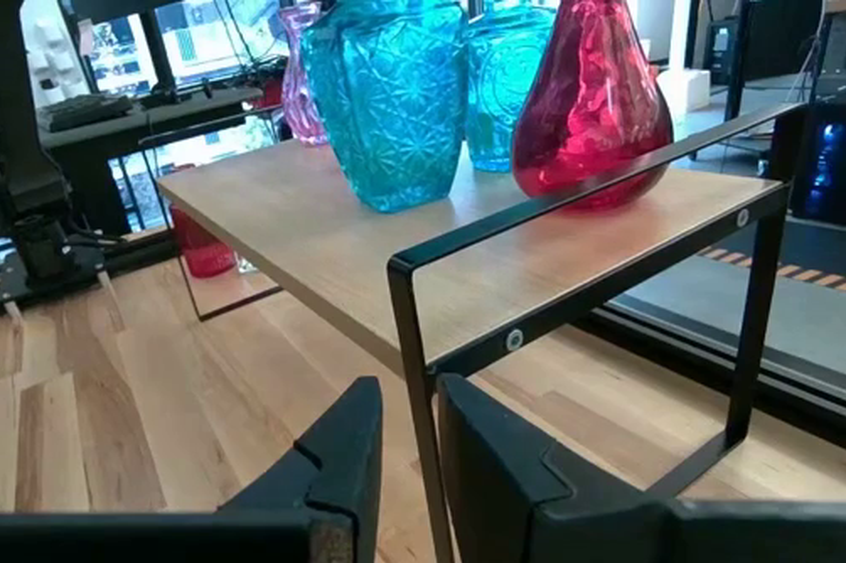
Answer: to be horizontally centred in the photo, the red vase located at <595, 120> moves left.
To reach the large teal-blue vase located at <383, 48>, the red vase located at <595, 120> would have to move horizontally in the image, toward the left.
